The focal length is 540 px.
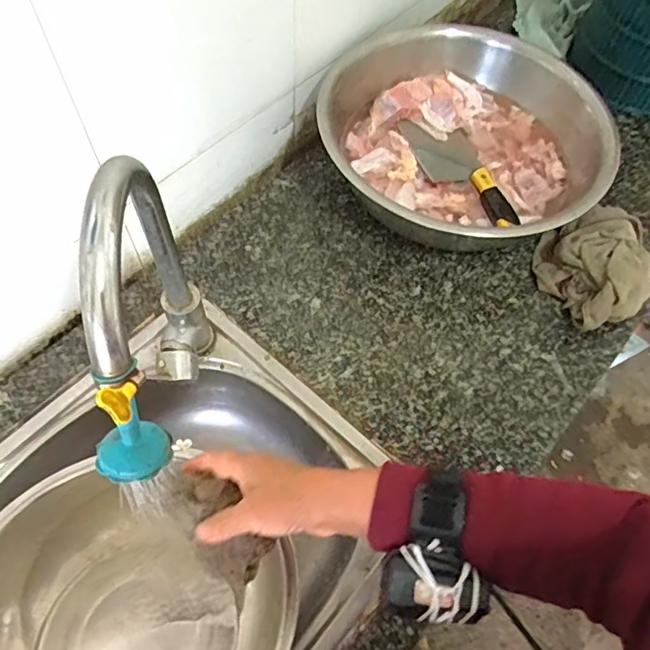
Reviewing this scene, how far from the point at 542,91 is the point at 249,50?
43.7cm

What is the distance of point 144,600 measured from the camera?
52.3 centimetres

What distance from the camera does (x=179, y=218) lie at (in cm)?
73.1

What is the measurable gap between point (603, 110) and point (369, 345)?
447 mm

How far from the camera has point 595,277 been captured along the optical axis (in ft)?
2.193

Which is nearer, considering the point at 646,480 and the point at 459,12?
the point at 459,12

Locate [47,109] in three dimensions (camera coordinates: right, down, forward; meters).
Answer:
(-0.255, -0.199, 0.497)

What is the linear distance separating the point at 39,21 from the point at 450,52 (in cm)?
58.6

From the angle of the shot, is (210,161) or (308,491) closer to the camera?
(308,491)

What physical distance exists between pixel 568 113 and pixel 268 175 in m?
0.439

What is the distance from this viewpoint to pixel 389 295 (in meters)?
0.703

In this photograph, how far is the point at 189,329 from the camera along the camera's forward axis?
1.913ft

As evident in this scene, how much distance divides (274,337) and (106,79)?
326 mm

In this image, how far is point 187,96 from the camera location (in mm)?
618

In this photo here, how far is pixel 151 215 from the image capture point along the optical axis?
0.451 meters

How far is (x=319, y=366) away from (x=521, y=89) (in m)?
0.537

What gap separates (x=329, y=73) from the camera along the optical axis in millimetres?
734

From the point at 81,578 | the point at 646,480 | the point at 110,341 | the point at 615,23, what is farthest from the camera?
the point at 646,480

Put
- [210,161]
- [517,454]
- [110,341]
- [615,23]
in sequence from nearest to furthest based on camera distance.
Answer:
[110,341], [517,454], [210,161], [615,23]

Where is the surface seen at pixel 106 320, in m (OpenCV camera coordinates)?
(-0.130, -0.003, 0.319)

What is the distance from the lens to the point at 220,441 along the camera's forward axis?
70.1cm

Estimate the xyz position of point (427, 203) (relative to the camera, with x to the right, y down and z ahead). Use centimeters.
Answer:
(13.9, -16.4, 73.3)

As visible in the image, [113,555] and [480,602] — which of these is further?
[113,555]
